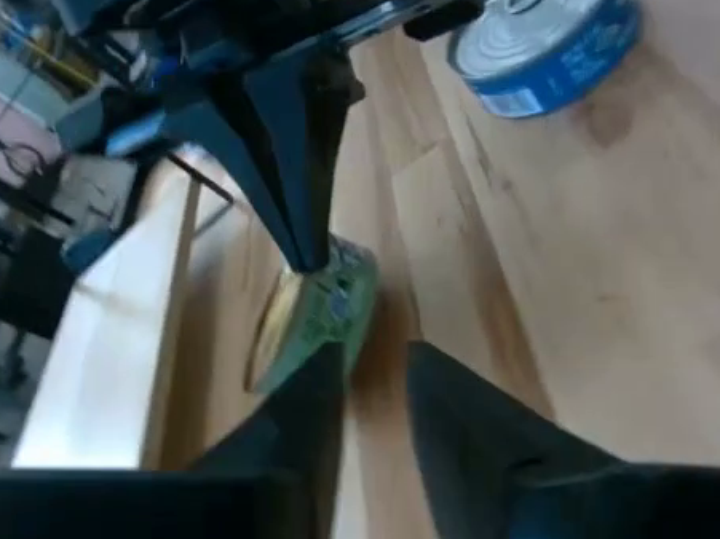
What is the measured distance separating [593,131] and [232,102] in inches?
6.05

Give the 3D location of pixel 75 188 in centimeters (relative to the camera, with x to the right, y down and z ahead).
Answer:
(-239.6, -68.0, 423.1)

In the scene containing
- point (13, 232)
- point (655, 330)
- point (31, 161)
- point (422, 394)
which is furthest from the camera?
point (31, 161)

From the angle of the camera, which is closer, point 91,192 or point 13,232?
point 13,232

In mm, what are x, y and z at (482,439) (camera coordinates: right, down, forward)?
(15, 22, 66)

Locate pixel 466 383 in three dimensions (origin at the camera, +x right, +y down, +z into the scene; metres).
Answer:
(0.017, 0.018, 0.083)

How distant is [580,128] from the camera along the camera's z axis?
235mm

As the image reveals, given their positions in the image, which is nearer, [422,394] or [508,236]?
[422,394]

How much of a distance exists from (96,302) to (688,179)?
43.5 centimetres

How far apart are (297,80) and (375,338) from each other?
0.129m

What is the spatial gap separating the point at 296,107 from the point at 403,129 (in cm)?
15.3

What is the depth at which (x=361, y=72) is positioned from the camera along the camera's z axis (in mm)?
410

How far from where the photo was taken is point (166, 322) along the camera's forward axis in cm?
32.8

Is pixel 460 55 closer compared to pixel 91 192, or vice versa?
pixel 460 55

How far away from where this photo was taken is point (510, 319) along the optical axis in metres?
0.212

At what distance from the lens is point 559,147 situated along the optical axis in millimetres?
237

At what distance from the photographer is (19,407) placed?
9.761ft

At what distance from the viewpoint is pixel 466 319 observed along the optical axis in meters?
0.226

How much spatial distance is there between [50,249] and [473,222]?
3553 millimetres

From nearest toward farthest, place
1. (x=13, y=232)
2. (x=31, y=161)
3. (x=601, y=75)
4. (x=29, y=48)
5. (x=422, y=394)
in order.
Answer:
(x=422, y=394) → (x=601, y=75) → (x=13, y=232) → (x=31, y=161) → (x=29, y=48)

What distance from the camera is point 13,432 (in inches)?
120.57

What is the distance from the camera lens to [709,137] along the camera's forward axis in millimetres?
193

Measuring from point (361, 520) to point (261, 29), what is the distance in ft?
0.646
